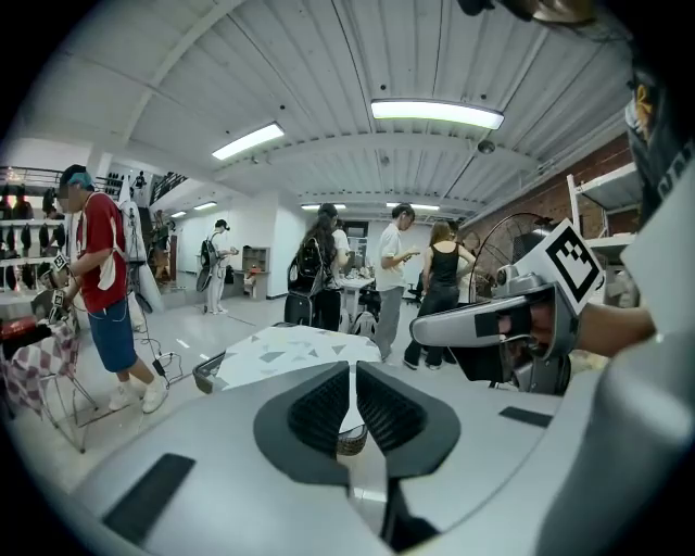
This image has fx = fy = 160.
Which is closer to where the photo was taken from, the spot at [405, 177] or the spot at [333, 154]?
The spot at [333, 154]
From where the camera is, is the spot at [401, 345] the more distant one compared to the spot at [282, 232]?
Nope
Say how far the spot at [401, 345] is from the spot at [282, 232].
3.9 m
What's the depth of the spot at [212, 339] in this frame?
1.7 m
Estimate, in the real 3D scene, the distance from the spot at [405, 177] to the spot at [240, 354].
3.7 m
Tell me: the spot at [225, 169] or the spot at [240, 354], which is nearer the camera?
The spot at [240, 354]
